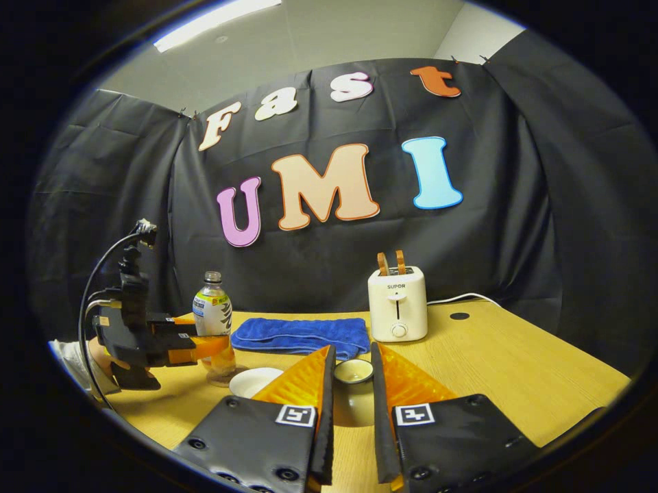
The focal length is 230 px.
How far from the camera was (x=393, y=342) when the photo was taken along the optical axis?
456 mm

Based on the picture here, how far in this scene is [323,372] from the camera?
0.101 m

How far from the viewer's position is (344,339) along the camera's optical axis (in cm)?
46.6

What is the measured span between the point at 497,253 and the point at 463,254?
0.416 feet

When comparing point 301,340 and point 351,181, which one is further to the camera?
point 351,181

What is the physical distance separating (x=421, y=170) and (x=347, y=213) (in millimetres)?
333

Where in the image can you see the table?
[519,383]

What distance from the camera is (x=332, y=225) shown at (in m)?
0.825

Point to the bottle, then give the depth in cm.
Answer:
(212, 321), 29.3 cm

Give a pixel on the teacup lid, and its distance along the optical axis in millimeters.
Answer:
(354,371), 115 millimeters

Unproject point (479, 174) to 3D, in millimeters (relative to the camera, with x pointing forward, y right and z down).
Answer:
(593, 511, -291)

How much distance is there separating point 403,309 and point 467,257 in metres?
0.363

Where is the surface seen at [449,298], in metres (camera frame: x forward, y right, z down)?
(0.651, 0.411, 0.202)

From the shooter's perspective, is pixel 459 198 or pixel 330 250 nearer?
pixel 459 198

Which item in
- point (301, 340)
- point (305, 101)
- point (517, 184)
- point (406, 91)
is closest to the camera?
point (301, 340)

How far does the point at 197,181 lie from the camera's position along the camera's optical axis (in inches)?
42.44

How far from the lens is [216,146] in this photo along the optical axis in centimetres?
107.0

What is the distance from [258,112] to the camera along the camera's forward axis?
39.71 inches

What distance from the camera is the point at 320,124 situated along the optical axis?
0.877 metres

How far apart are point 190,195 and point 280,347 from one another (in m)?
1.098
